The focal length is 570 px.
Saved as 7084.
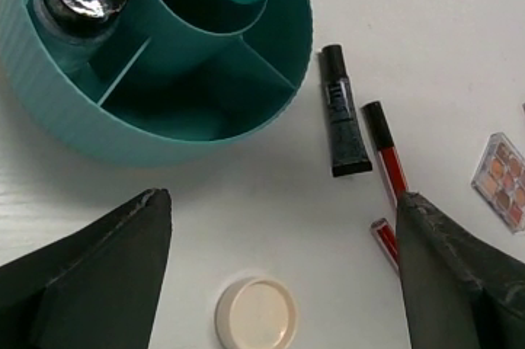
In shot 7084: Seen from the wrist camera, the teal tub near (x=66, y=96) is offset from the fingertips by 9.4 cm to the left.
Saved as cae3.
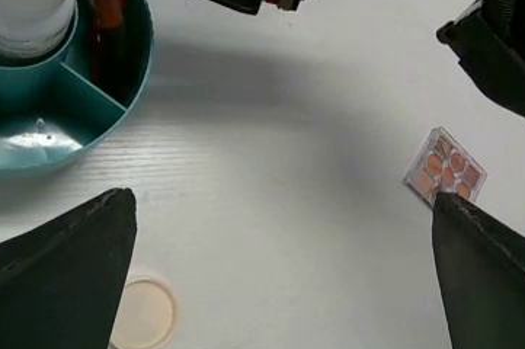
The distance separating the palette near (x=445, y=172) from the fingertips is 40.5 cm.
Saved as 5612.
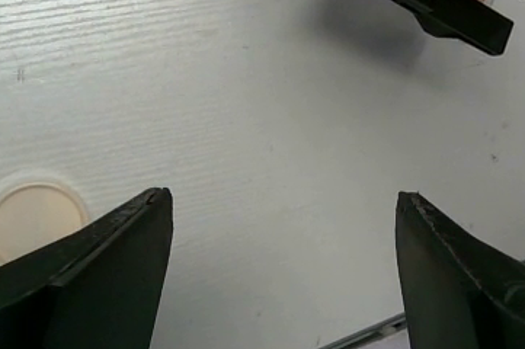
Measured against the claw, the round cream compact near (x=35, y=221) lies left.
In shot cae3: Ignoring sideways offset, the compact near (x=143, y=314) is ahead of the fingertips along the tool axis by 6.4 cm.
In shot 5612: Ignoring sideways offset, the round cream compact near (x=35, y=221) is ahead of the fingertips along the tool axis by 6.5 cm.
